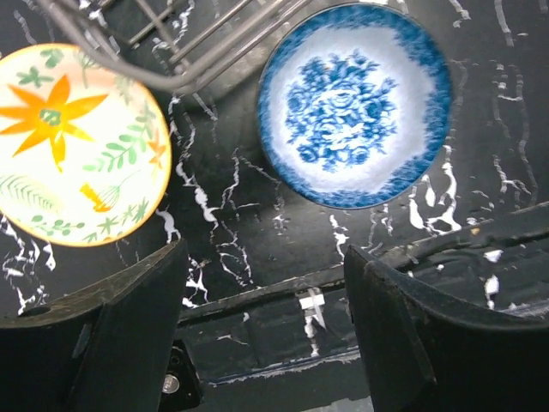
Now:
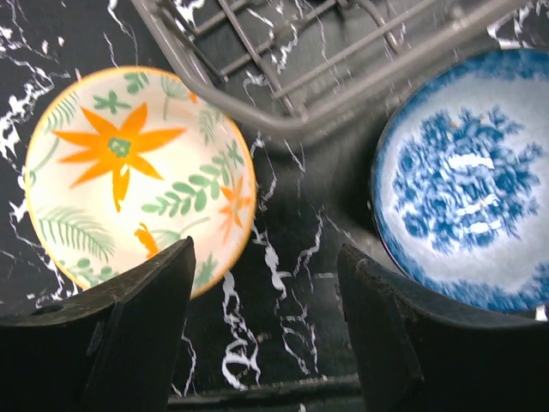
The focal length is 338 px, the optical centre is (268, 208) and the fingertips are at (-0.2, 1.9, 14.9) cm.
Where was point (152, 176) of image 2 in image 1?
[85, 139]
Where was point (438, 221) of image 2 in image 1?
[327, 148]
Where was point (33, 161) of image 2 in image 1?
out of view
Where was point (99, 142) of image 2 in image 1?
[31, 114]
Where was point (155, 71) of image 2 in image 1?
[68, 46]
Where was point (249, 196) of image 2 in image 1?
[165, 144]
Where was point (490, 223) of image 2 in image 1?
[365, 144]
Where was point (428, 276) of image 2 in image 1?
[312, 190]
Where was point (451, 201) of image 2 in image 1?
[335, 130]
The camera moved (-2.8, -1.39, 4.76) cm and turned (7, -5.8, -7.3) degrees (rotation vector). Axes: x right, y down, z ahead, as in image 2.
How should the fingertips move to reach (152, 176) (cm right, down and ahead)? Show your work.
Same point in image 1: (85, 139)
Lens distortion: small
Corrected for the turn = (85, 139) rotated by (-7, 5.8, 7.3) degrees = (137, 164)
Shift in x = 137 - 152 = -15 px
Pixels from centre = 137 - 268 = -131 px
Depth = (focal length * move right - pixels from centre * move ahead) / shift = (338 * (-2.8) - (-131) * 4.76) / (-15) = (-946.4 - (-623.56)) / (-15) = -322.84 / (-15) = 21.5 cm
Right of the camera = (x - centre x) * depth / focal length = (152 - 268) * 21.5 / 338 = -7.4 cm
Down from the camera = (y - centre y) * depth / focal length = (176 - 208) * 21.5 / 338 = -2.0 cm
Offset = (right, down, depth) - fingertips = (-7.4, -2.0, 21.5) - (-0.2, 1.9, 14.9) = (-7.2, -3.9, 6.6) cm
Would the fingertips close on that exact spot? no
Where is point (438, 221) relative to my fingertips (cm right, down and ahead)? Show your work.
Same point in image 1: (327, 148)
Lens distortion: small
Corrected for the turn = (327, 148) rotated by (-7, 5.8, 7.3) degrees = (367, 199)
Shift in x = 367 - 438 = -71 px
Pixels from centre = 367 - 268 = 99 px
Depth = (focal length * move right - pixels from centre * move ahead) / shift = (338 * (-2.8) - 99 * 4.76) / (-71) = (-946.4 - 471.24) / (-71) = -1417.64 / (-71) = 20.0 cm
Right of the camera = (x - centre x) * depth / focal length = (438 - 268) * 20.0 / 338 = 10.1 cm
Down from the camera = (y - centre y) * depth / focal length = (221 - 208) * 20.0 / 338 = 0.8 cm
Offset = (right, down, depth) - fingertips = (10.1, 0.8, 20.0) - (-0.2, 1.9, 14.9) = (10.3, -1.1, 5.1) cm
Would the fingertips close on that exact spot? no
